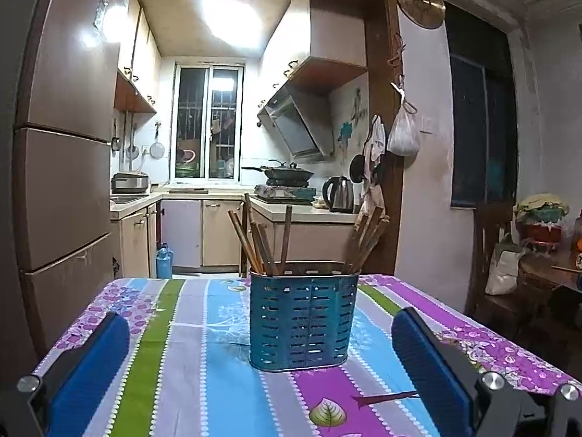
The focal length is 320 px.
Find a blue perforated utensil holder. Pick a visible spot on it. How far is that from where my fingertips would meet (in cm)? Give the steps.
Where the fingertips would meet: at (259, 310), depth ≈ 13.1 cm
Blue perforated utensil holder: at (301, 315), depth ≈ 40.3 cm
Ahead = object depth - fingertip depth = 40.3 - 13.1 = 27.2 cm
Right of the fingertips ≈ 5.4 cm
Down from the fingertips ≈ 8.1 cm
Total distance = √(ahead² + right² + down²) = √(27.2² + 5.4² + 8.1²) = 28.9 cm
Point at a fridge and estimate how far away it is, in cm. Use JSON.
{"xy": [17, 33], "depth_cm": 52.5}
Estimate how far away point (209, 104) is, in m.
3.424
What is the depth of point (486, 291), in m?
1.509
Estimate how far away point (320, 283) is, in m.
0.401
